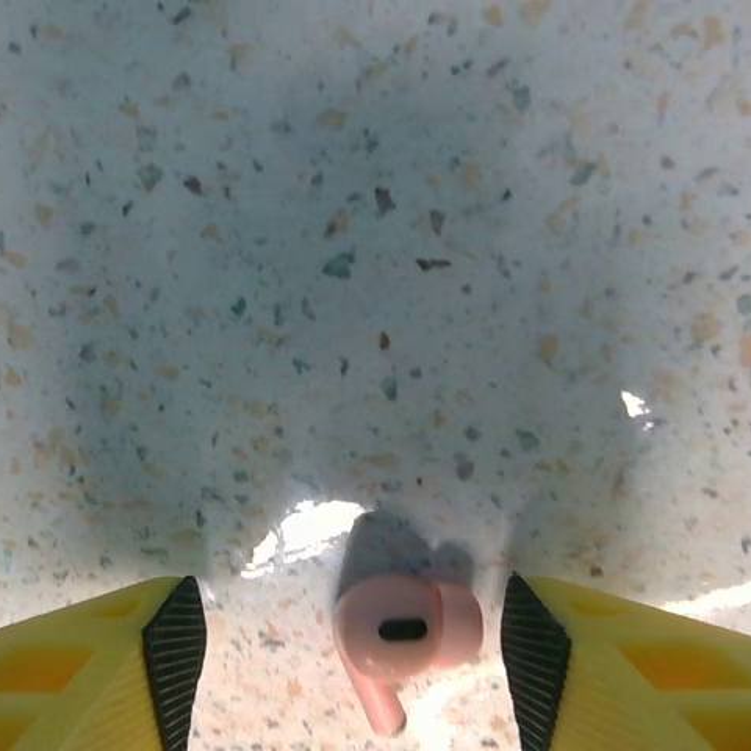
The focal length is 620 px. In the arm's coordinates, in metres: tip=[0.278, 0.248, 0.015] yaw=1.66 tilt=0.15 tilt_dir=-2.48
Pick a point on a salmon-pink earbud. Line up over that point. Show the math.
Salmon-pink earbud: pixel (399, 628)
Where the gripper would land: (352, 609)
Offset right in the image ~ 0.007 m
Offset up in the image ~ 0.002 m
Image right, in the arm's axes = (cos(yaw), sin(yaw)) = (cos(1.66), sin(1.66)) = (-0.089, 0.996)
Image up, in the arm's axes = (-sin(yaw), cos(yaw)) = (-0.996, -0.089)
Move = offset right * image right + offset up * image up = 0.007 * (-0.089, 0.996) + 0.002 * (-0.996, -0.089) = (-0.003, 0.007) m
Target = tip + move = (0.278, 0.248) + (-0.003, 0.007) = (0.275, 0.255) m
Length of the move = sqrt((-0.003)**2 + 0.007**2) = 0.008 m
Lined up before moving (within 0.02 m)? 0.008 < 0.02, so yes
